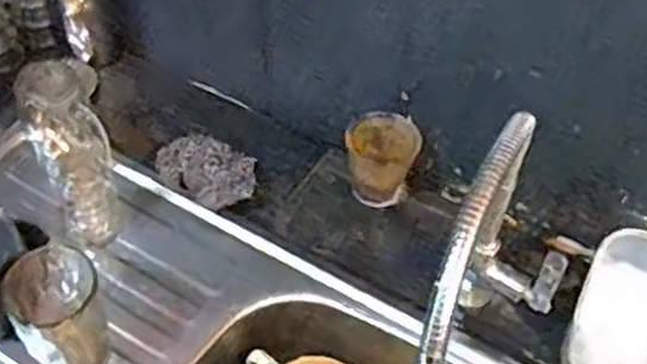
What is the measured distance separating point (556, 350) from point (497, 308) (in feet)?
0.201

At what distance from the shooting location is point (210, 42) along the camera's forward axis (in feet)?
2.975

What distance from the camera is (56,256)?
2.171ft

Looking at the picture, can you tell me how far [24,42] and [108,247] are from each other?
0.343 metres

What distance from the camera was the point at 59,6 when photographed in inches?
34.67

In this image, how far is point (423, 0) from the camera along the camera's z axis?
0.765 m

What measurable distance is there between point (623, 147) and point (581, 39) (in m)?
0.109

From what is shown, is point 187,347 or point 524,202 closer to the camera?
point 187,347

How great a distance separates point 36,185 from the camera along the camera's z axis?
33.50 inches

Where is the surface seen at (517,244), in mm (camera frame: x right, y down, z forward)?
(192, 63, 819)

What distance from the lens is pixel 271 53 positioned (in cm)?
87.3

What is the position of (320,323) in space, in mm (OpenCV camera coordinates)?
(-5, 142, 798)

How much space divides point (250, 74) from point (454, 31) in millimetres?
243

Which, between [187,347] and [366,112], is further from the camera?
[366,112]

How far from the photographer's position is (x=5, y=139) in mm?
847

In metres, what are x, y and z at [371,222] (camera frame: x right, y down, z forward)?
(0.048, 0.042, 0.827)

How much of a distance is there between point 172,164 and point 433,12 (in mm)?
303

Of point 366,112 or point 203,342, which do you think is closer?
point 203,342

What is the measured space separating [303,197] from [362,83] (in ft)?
0.436

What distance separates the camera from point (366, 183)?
79.6 centimetres

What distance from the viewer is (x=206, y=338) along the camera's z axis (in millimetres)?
726
